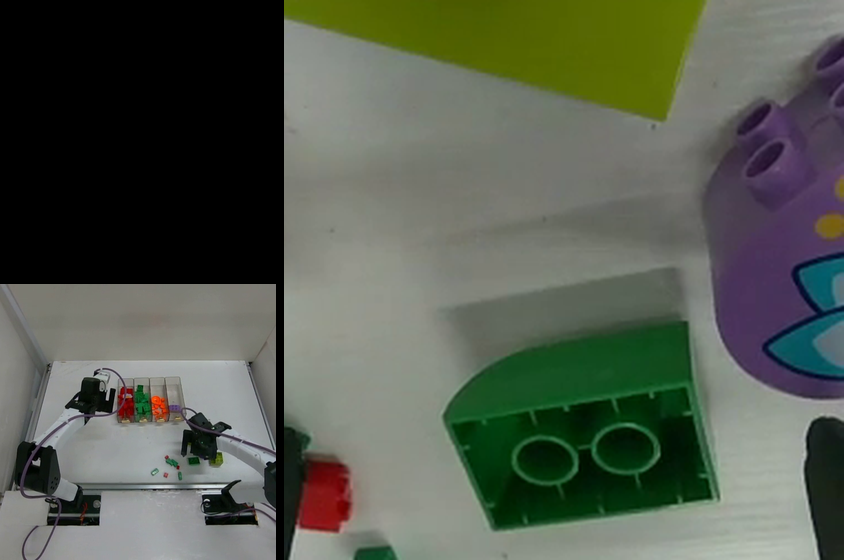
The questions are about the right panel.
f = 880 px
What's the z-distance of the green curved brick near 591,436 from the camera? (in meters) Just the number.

0.168

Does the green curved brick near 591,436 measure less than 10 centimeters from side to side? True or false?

true

